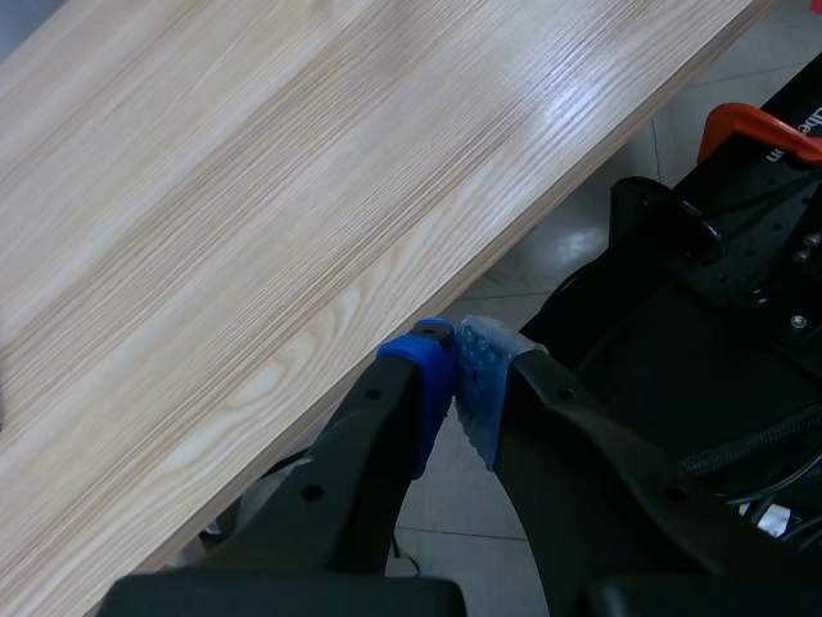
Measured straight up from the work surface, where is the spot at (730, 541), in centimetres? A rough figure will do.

12 cm

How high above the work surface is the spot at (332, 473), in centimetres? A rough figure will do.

13 cm

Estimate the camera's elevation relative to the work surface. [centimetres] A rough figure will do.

19 cm

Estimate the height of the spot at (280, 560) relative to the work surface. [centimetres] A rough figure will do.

14 cm

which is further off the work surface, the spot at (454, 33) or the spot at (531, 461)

The spot at (531, 461)

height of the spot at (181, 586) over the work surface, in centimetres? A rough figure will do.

15 cm

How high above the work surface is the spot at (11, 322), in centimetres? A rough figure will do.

0 cm

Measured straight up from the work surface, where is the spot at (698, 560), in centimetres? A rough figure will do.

12 cm

